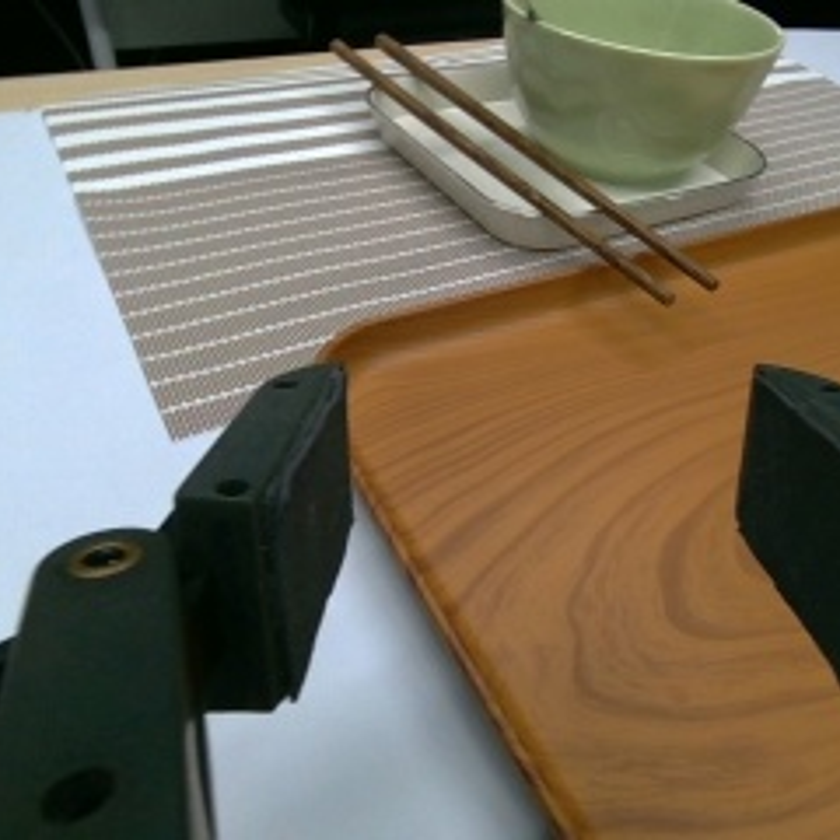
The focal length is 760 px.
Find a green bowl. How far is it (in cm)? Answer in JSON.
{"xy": [638, 71], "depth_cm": 28.6}
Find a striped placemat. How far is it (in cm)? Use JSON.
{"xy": [271, 232], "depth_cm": 28.8}
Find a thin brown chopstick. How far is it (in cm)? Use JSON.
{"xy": [344, 50], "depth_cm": 38.7}
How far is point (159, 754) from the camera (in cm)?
5.1
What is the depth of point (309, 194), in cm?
31.5
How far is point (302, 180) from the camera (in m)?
0.322
